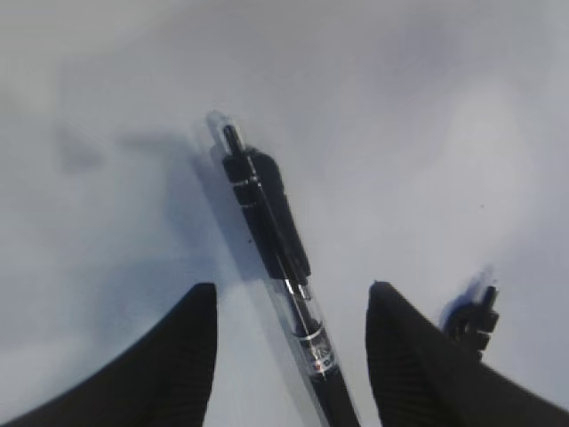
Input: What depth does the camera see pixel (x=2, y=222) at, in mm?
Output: About 124 millimeters
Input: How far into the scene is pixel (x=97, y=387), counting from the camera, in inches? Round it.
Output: About 3 inches
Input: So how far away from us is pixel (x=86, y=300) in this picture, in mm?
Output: About 135 millimeters
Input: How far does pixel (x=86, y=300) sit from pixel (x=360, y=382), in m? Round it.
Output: About 0.10 meters
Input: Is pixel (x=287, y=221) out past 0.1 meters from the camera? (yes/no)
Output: Yes
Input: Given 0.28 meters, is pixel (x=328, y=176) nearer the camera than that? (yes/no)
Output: Yes
